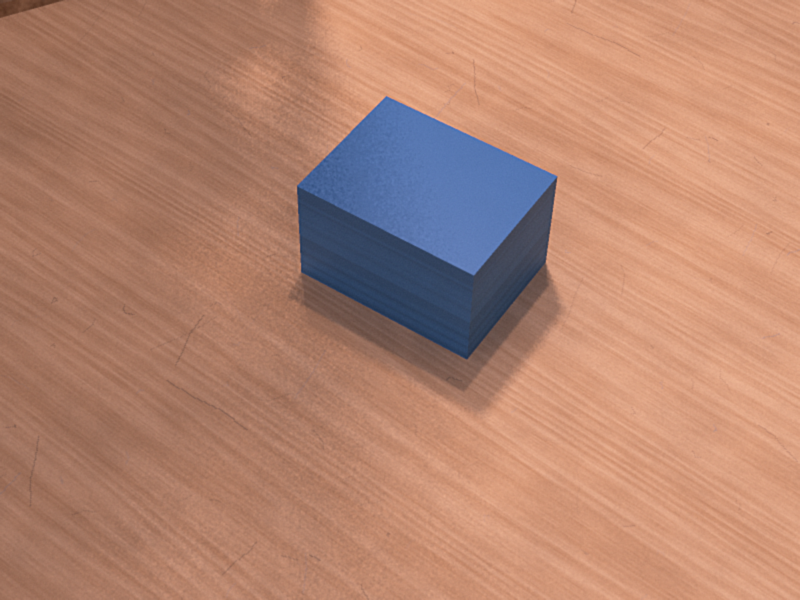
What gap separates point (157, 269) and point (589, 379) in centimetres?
12.8

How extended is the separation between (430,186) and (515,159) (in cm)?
2.6

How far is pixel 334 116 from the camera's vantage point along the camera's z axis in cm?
48.6

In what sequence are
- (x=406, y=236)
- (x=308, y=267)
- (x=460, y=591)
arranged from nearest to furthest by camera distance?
(x=460, y=591)
(x=406, y=236)
(x=308, y=267)

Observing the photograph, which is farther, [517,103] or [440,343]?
[517,103]

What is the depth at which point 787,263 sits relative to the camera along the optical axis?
449mm

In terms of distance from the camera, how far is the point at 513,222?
0.409 meters

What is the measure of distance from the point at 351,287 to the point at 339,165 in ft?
0.117

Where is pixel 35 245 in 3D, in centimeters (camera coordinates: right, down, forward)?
(-10.7, -1.6, 44.9)

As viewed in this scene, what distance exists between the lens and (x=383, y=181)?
1.372 ft

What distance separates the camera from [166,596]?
377 millimetres

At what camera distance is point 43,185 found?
1.524 feet

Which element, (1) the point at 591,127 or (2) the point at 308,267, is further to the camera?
(1) the point at 591,127

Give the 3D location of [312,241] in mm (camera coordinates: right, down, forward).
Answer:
(-24, -16, 430)

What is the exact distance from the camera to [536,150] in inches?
18.81

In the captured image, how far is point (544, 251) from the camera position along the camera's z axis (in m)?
0.442

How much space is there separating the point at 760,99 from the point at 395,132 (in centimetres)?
13.5
